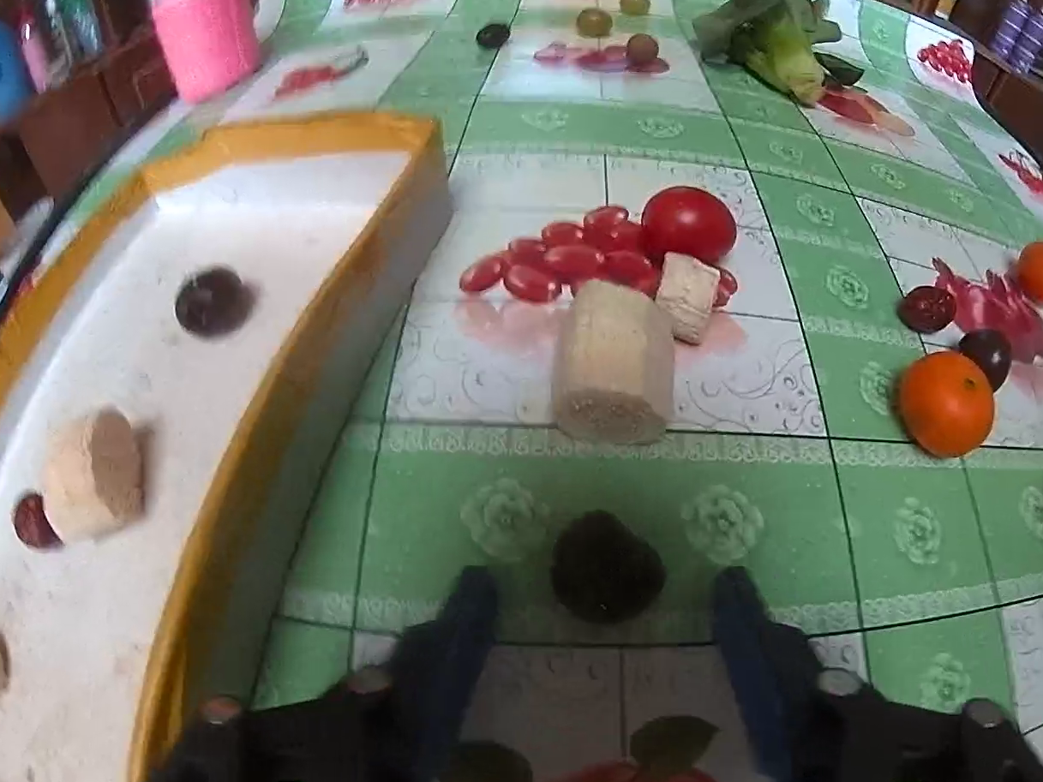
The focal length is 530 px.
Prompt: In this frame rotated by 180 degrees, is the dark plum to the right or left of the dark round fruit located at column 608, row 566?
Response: right

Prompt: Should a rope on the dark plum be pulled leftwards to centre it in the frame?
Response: no

